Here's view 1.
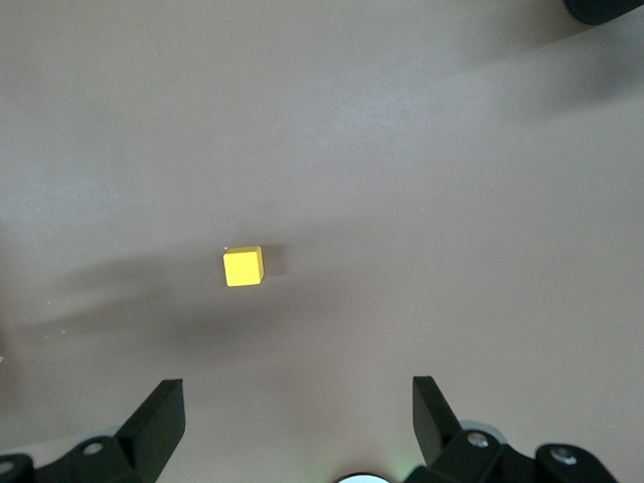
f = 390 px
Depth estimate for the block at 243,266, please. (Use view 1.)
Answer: 55.9 centimeters
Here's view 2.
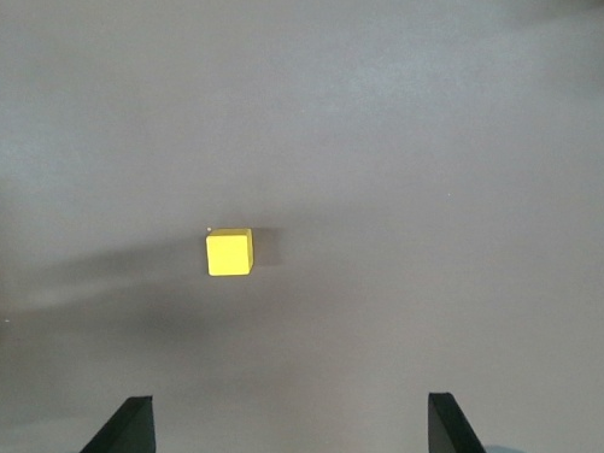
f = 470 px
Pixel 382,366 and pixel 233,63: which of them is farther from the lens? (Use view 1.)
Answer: pixel 382,366
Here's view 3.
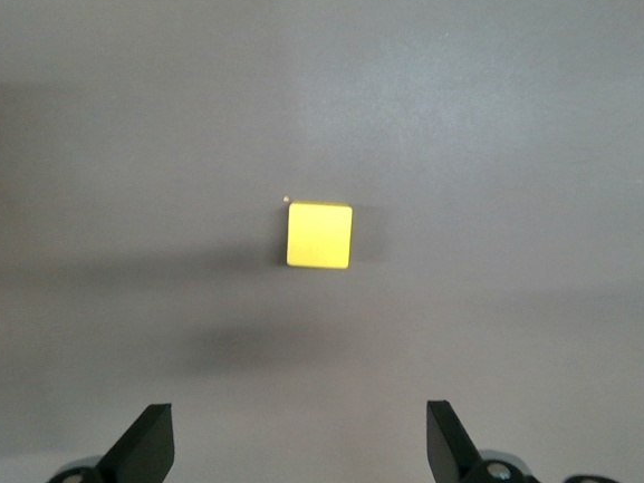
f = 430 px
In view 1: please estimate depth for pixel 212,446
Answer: 67.9 centimeters
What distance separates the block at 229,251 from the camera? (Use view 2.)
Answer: 55.7 centimeters
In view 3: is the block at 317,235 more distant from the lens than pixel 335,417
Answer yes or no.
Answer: no
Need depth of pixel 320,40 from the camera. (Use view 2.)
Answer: 56.1 centimeters
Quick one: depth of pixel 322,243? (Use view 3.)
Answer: 32.6 centimeters
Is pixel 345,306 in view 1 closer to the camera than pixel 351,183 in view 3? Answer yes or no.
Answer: no
